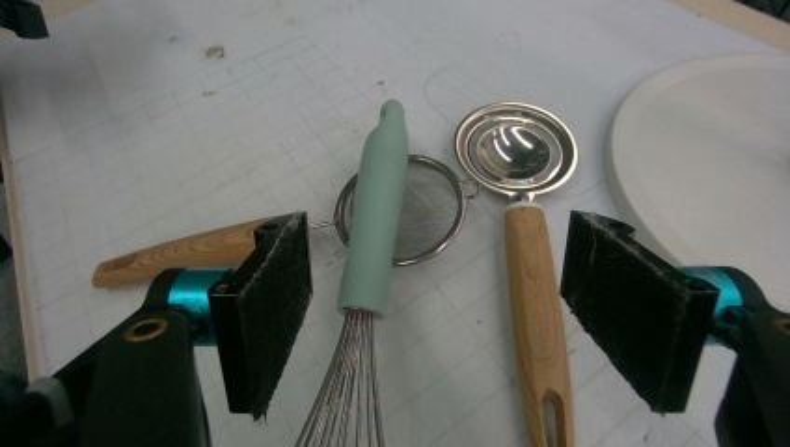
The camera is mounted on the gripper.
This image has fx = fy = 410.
Q: Tell me the width of the mint-green handle at pixel (384,153) in the real world. Use cm. Leave out the unit.
A: 2.2
Q: Along the viewing direction, how far away is the wooden handle at pixel (539,332)? Use cm. Leave out the unit.
A: 17.5
Q: Please tell me the depth of the mint-green handle at pixel (384,153) as seen from the camera. Use cm. Leave out the unit.
A: 20.1
